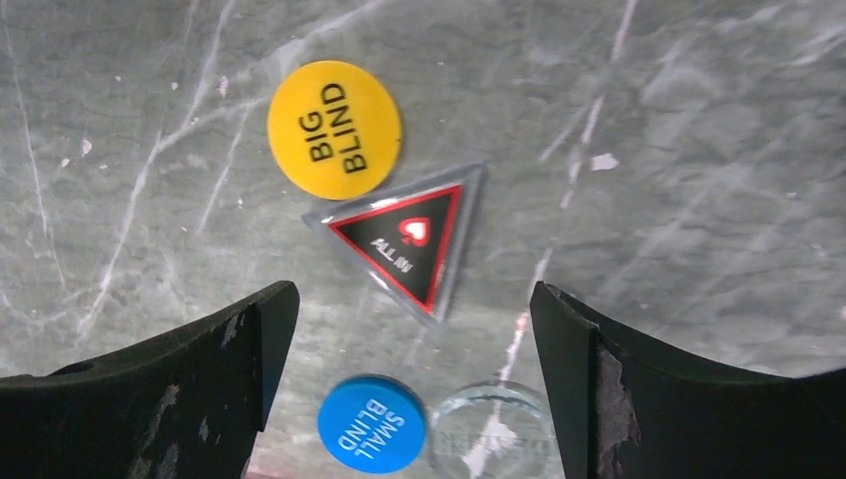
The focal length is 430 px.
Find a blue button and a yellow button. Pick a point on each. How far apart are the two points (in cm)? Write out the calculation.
Blue button: at (371, 418), depth ≈ 19.5 cm
Yellow button: at (333, 115), depth ≈ 15.7 cm
Gap in the image plane ≈ 12.6 cm
Depth gap = 19.5 - 15.7 = 3.8 cm
Straight-line distance = √(gap in the image plane² + depth gap²) = √(12.6² + 3.8²) = 13.2 cm
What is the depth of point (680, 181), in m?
0.156
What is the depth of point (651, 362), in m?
0.077
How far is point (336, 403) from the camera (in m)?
0.195
